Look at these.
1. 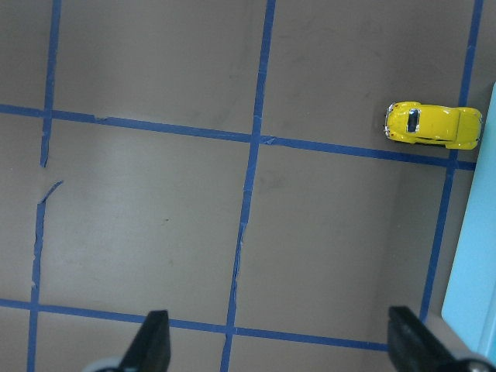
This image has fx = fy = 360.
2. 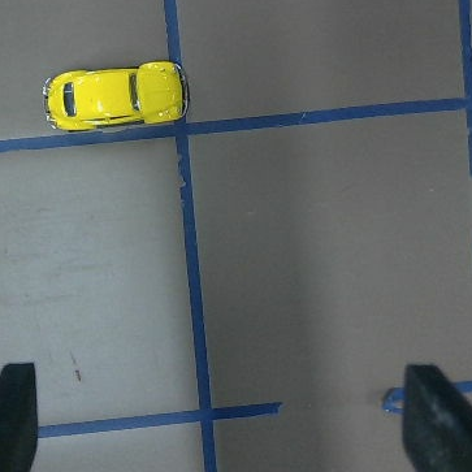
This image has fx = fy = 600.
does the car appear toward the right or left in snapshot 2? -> left
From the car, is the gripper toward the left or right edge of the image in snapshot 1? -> left
